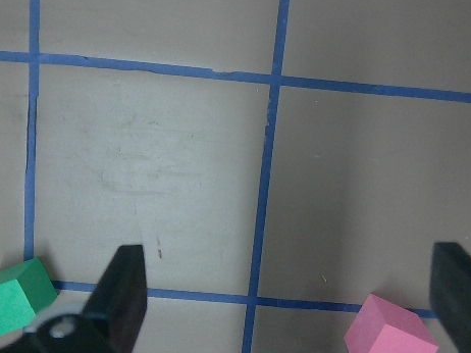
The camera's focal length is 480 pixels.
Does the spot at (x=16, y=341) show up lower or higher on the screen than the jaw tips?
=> lower
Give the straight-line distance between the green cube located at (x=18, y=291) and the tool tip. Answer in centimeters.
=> 38.7
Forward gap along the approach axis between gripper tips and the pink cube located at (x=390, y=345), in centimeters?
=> 26.6
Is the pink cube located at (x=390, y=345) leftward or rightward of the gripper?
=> right
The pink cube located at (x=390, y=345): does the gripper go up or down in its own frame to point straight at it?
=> down
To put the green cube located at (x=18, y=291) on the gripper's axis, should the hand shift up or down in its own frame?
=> down
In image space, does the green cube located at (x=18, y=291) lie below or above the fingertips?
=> below
